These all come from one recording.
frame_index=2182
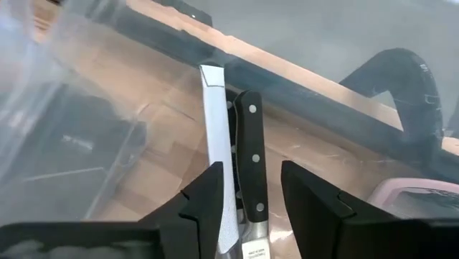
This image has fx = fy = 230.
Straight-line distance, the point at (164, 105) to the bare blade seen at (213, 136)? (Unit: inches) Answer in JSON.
{"answer_in": 3.8}
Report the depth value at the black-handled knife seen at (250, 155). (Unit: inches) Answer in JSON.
{"answer_in": 6.8}
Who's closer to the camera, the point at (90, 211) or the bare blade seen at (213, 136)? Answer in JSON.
{"answer": "bare blade seen at (213, 136)"}
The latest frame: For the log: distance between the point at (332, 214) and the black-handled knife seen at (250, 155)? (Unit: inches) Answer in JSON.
{"answer_in": 4.4}
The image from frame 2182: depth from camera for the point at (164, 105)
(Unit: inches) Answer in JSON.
{"answer_in": 8.8}
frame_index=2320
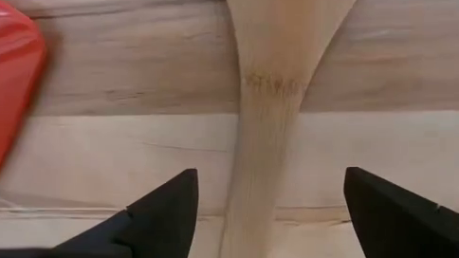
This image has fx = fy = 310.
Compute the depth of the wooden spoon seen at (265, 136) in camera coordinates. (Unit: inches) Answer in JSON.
{"answer_in": 4.9}
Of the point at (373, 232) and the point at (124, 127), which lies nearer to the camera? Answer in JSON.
{"answer": "point at (373, 232)"}
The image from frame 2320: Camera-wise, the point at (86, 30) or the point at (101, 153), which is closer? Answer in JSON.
{"answer": "point at (86, 30)"}
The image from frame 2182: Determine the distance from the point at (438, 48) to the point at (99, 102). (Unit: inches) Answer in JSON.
{"answer_in": 13.5}
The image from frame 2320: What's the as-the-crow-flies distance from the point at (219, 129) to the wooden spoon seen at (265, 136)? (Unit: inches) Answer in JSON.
{"answer_in": 0.8}
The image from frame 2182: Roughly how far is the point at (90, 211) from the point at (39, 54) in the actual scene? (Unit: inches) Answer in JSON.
{"answer_in": 6.5}
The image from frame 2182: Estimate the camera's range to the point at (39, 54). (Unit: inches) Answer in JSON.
{"answer_in": 9.2}
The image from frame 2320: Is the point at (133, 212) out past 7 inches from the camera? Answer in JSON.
{"answer": false}
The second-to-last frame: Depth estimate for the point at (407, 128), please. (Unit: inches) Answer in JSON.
{"answer_in": 7.9}
